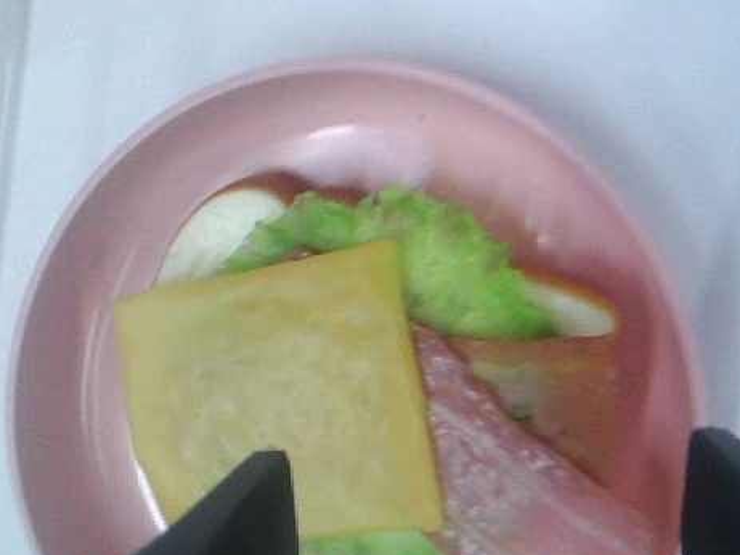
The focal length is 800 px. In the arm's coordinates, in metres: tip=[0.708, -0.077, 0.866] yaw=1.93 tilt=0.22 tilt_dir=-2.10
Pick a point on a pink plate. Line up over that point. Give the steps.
Pink plate: pixel (347, 122)
Spot straight below the gripper: (517, 335)
Offset right in the image ≈ -0.055 m
Offset up in the image ≈ 0.057 m
Image right, in the arm's axes = (cos(yaw), sin(yaw)) = (cos(1.93), sin(1.93)) = (-0.352, 0.936)
Image up, in the arm's axes = (-sin(yaw), cos(yaw)) = (-0.936, -0.352)
Move = offset right × image right + offset up × image up = -0.055 × (-0.352, 0.936) + 0.057 × (-0.936, -0.352) = (-0.034, -0.072) m
Target = tip + move = (0.708, -0.077) + (-0.034, -0.072) = (0.674, -0.149) m
Length of the move = √((-0.034)² + (-0.072)²) = 0.080 m
Already lined up (within 0.02 m)? 0.080 ≥ 0.02, so no
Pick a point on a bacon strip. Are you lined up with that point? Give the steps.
Bacon strip: pixel (549, 547)
Spot straight below the gripper: (517, 335)
Offset right in the image ≈ 0.011 m
Offset up in the image ≈ -0.057 m
Image right, in the arm's axes = (cos(yaw), sin(yaw)) = (cos(1.93), sin(1.93)) = (-0.352, 0.936)
Image up, in the arm's axes = (-sin(yaw), cos(yaw)) = (-0.936, -0.352)
Move = offset right × image right + offset up × image up = 0.011 × (-0.352, 0.936) + (-0.057) × (-0.936, -0.352) = (0.049, 0.030) m
Target = tip + move = (0.708, -0.077) + (0.049, 0.030) = (0.757, -0.047) m
Length of the move = √(0.049² + 0.030²) = 0.057 m
Lined up (within 0.02 m)? 0.057 ≥ 0.02, so no
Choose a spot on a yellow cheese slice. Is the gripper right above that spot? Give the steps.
Yellow cheese slice: pixel (289, 358)
Spot straight below the gripper: (517, 335)
Offset right in the image ≈ -0.064 m
Offset up in the image ≈ -0.008 m
Image right, in the arm's axes = (cos(yaw), sin(yaw)) = (cos(1.93), sin(1.93)) = (-0.352, 0.936)
Image up, in the arm's axes = (-sin(yaw), cos(yaw)) = (-0.936, -0.352)
Move = offset right × image right + offset up × image up = -0.064 × (-0.352, 0.936) + (-0.008) × (-0.936, -0.352) = (0.030, -0.057) m
Target = tip + move = (0.708, -0.077) + (0.030, -0.057) = (0.738, -0.134) m
Length of the move = √(0.030² + (-0.057)²) = 0.064 m
Lined up (within 0.02 m)? 0.064 ≥ 0.02, so no
